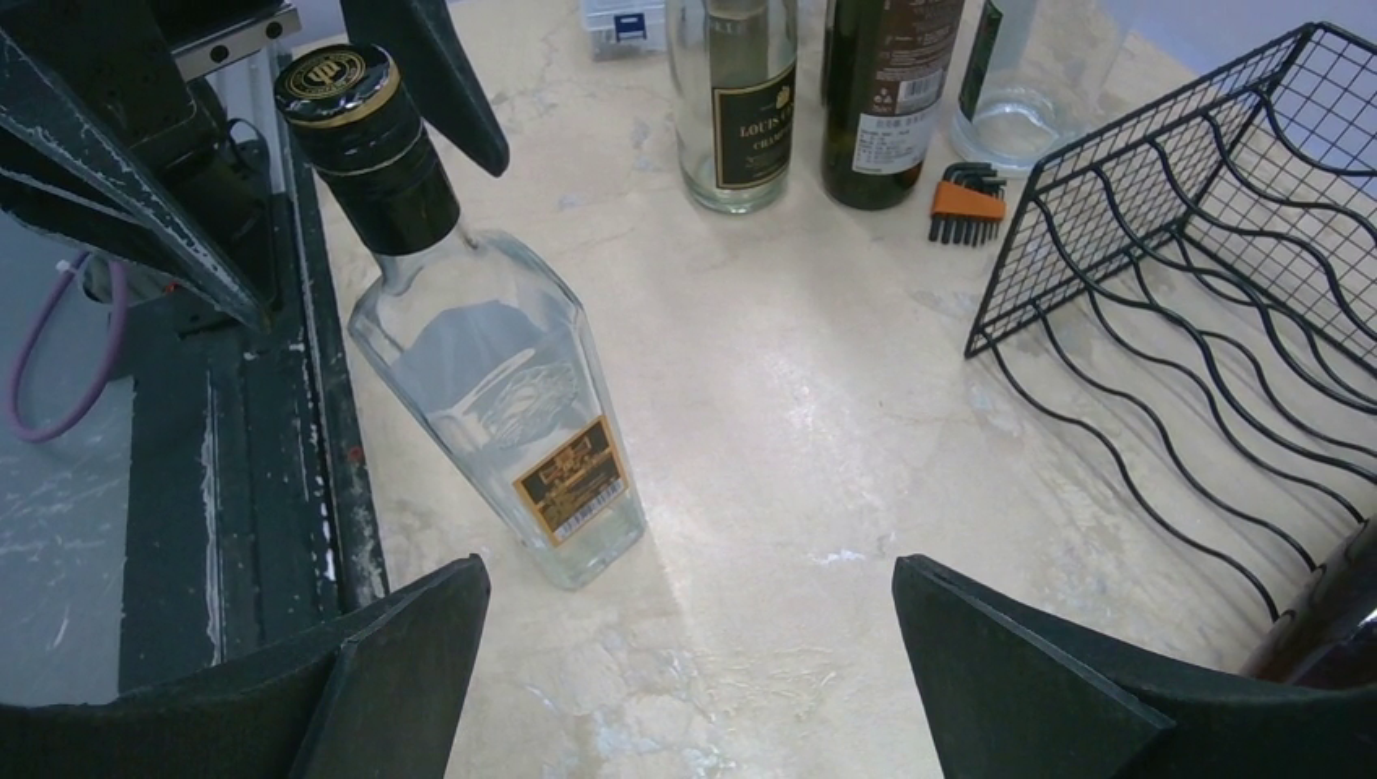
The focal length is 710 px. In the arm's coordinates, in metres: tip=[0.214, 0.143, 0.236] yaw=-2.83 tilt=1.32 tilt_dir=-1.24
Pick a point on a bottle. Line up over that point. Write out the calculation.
Bottle: pixel (471, 333)
Where the gripper would land: (721, 735)
Error right in the picture ≈ -0.068 m
Error up in the picture ≈ 0.085 m
Picture right, in the arm's axes = (cos(yaw), sin(yaw)) = (cos(-2.83), sin(-2.83)) = (-0.952, -0.307)
Picture up, in the arm's axes = (-sin(yaw), cos(yaw)) = (0.307, -0.952)
Move = error right × picture right + error up × picture up = -0.068 × (-0.952, -0.307) + 0.085 × (0.307, -0.952) = (0.091, -0.060) m
Target = tip + move = (0.214, 0.143) + (0.091, -0.060) = (0.305, 0.083) m
Distance to move = √(0.091² + (-0.060)²) = 0.109 m
Lined up already (within 0.02 m)? 0.109 ≥ 0.02, so no
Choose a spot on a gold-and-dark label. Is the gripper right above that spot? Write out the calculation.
Gold-and-dark label: pixel (575, 482)
Where the gripper would land: (721, 735)
Error right in the picture ≈ -0.055 m
Error up in the picture ≈ 0.083 m
Picture right, in the arm's axes = (cos(yaw), sin(yaw)) = (cos(-2.83), sin(-2.83)) = (-0.952, -0.307)
Picture up, in the arm's axes = (-sin(yaw), cos(yaw)) = (0.307, -0.952)
Move = error right × picture right + error up × picture up = -0.055 × (-0.952, -0.307) + 0.083 × (0.307, -0.952) = (0.078, -0.062) m
Target = tip + move = (0.214, 0.143) + (0.078, -0.062) = (0.292, 0.081) m
Distance to move = √(0.078² + (-0.062)²) = 0.100 m
Lined up (within 0.02 m)? 0.100 ≥ 0.02, so no
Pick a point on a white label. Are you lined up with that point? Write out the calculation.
White label: pixel (892, 137)
Where the gripper would land: (721, 735)
Error right in the picture ≈ 0.123 m
Error up in the picture ≈ 0.342 m
Picture right, in the arm's axes = (cos(yaw), sin(yaw)) = (cos(-2.83), sin(-2.83)) = (-0.952, -0.307)
Picture up, in the arm's axes = (-sin(yaw), cos(yaw)) = (0.307, -0.952)
Move = error right × picture right + error up × picture up = 0.123 × (-0.952, -0.307) + 0.342 × (0.307, -0.952) = (-0.012, -0.363) m
Target = tip + move = (0.214, 0.143) + (-0.012, -0.363) = (0.202, -0.220) m
Distance to move = √((-0.012)² + (-0.363)²) = 0.363 m
Lined up (within 0.02 m)? 0.363 ≥ 0.02, so no
